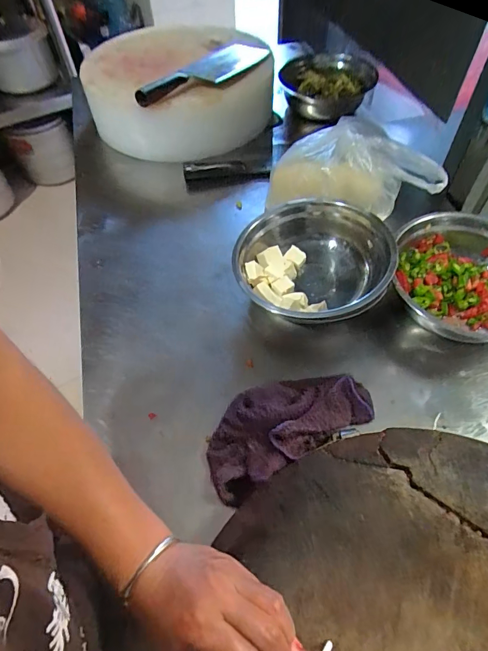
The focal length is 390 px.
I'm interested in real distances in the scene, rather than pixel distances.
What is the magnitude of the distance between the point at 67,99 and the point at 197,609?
71.75 inches

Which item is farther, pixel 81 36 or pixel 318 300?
pixel 81 36

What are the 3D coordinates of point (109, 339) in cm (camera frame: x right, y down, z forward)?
(-18.1, 1.9, 52.4)

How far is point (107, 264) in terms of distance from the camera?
60.7 cm

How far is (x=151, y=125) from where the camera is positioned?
70.0 centimetres

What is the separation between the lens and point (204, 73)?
0.730m

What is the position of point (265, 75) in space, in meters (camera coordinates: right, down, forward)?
(0.041, -0.474, 0.743)

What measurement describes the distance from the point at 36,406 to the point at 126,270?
330mm

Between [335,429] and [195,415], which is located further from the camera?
[195,415]

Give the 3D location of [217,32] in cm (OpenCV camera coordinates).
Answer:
(-5.6, -61.8, 82.6)

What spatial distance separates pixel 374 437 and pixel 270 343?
18.2 centimetres

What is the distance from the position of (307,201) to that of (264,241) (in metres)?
0.082

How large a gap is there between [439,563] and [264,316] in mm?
330

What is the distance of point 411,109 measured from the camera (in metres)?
1.065

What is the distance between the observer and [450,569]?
32.5cm

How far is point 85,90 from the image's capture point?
0.760 m

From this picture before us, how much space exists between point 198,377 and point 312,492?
0.199m

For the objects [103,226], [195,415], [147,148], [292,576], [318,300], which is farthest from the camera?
[147,148]

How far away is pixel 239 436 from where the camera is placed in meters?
0.410

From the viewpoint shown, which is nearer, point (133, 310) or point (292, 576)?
point (292, 576)

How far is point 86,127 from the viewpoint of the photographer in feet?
2.734

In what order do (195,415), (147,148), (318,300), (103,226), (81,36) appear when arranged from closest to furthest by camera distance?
(195,415), (318,300), (103,226), (147,148), (81,36)

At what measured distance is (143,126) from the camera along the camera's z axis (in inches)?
27.57
